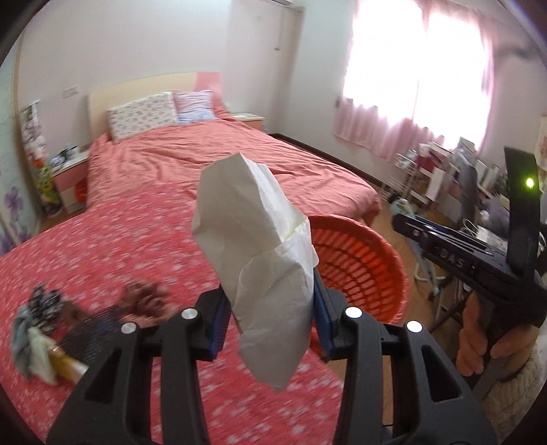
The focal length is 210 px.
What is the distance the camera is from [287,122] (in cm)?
291.3

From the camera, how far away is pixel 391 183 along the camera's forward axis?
6.903ft

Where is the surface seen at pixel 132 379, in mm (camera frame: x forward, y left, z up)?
(41, 44, -48)

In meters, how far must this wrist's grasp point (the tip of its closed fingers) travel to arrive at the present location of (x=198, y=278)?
0.18

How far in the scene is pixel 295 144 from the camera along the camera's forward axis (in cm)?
298.4

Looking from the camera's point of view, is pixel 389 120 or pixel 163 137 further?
pixel 389 120

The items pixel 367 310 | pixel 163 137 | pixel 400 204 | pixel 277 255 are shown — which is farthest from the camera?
pixel 163 137

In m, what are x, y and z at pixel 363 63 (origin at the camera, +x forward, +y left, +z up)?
(1.709, -1.049, 1.839)

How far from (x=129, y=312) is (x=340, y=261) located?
1.438 feet

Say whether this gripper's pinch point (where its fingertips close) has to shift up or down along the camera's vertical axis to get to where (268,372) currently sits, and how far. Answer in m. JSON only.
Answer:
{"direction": "down", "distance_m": 0.042}

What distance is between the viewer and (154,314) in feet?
0.63

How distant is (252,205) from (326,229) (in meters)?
0.38

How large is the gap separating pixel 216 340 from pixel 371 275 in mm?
424

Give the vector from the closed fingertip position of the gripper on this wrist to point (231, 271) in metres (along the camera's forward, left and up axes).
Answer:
(-0.039, 0.018, 0.013)

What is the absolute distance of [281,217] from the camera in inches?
3.78

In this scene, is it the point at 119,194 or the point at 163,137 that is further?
the point at 163,137

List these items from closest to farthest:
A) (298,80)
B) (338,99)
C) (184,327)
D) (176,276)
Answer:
(184,327)
(176,276)
(338,99)
(298,80)

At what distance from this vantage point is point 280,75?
2.52 metres

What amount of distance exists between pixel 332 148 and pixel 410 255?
174.4cm

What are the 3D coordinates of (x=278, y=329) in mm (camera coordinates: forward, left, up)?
(87, -3, -48)

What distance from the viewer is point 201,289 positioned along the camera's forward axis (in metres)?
0.26

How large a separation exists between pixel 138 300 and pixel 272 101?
10.442ft

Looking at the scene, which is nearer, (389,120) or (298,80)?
(389,120)

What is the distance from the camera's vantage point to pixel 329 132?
252.9 centimetres

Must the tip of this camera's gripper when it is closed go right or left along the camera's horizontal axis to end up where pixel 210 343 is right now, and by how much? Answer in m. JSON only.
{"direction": "left", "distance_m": 0.022}

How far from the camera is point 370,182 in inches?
93.32

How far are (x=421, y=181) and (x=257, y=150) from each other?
155.0cm
